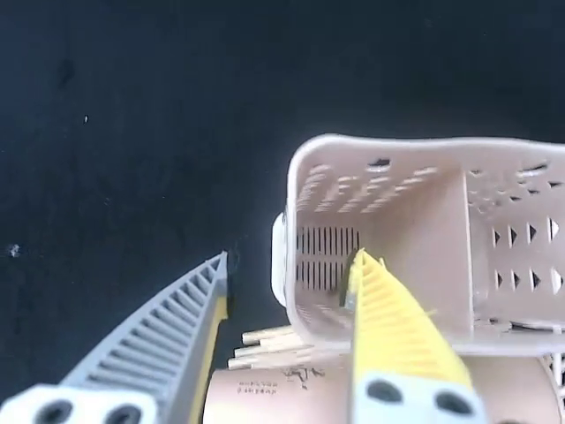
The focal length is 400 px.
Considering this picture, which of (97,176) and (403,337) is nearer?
(403,337)

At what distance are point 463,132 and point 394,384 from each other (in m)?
0.293

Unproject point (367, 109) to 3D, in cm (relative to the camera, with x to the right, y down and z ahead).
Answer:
(7.6, -7.8, 32.1)

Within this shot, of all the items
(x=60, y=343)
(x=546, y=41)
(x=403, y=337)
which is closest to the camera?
(x=403, y=337)

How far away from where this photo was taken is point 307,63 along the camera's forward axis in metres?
0.323

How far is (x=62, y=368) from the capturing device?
10.99 inches

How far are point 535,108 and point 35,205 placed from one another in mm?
396

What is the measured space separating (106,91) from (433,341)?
297mm

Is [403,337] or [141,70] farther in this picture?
[141,70]

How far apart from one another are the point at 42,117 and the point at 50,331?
157 millimetres

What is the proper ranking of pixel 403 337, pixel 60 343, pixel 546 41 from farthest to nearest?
pixel 546 41
pixel 60 343
pixel 403 337

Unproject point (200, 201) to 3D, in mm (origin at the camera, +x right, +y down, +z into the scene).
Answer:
(-54, -3, 301)

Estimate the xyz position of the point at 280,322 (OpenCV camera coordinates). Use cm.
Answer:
(0.6, 8.4, 29.1)

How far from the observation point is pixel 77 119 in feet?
0.998

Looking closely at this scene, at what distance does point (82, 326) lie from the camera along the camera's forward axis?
0.929ft

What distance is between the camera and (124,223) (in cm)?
29.5

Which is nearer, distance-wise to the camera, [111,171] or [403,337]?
[403,337]

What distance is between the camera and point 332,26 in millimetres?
329

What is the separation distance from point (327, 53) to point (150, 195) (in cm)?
18.0

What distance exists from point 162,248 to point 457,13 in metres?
0.306

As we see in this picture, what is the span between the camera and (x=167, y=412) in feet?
0.242

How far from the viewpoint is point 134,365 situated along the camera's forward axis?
0.277 ft

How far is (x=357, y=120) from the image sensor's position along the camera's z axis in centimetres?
31.9
